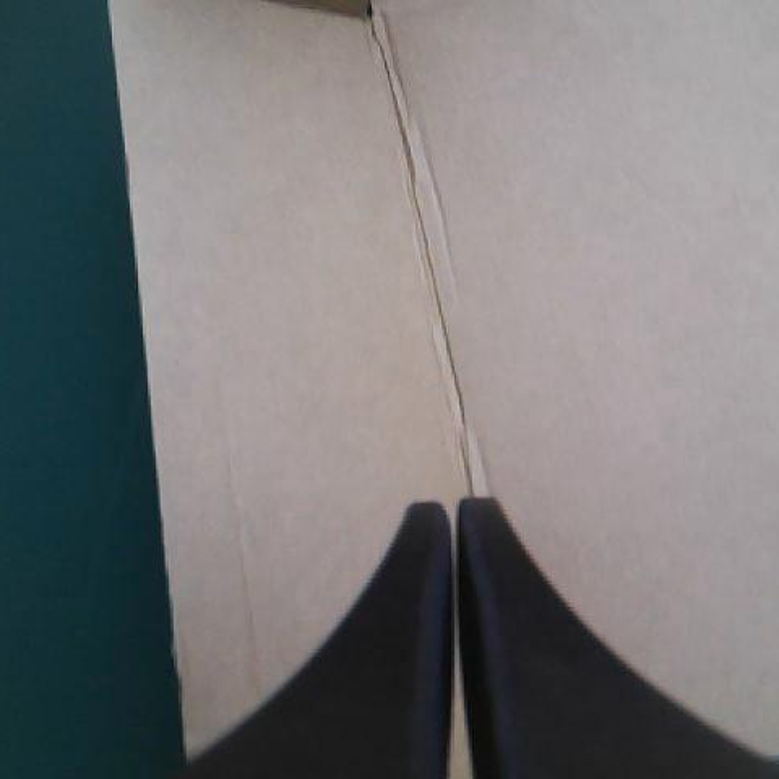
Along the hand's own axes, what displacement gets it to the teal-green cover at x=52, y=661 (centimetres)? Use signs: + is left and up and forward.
[13.0, -11.9, 11.4]
